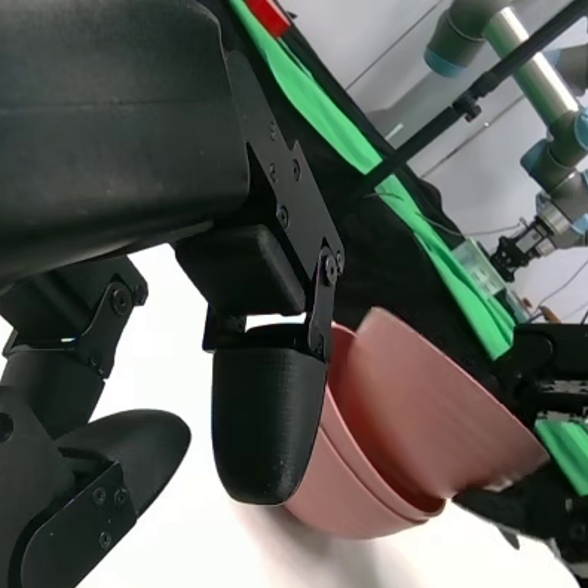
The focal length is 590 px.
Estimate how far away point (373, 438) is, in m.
0.301
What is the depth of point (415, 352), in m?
0.285
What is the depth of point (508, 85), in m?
1.925
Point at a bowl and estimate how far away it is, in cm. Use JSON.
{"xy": [428, 426], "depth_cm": 28.6}
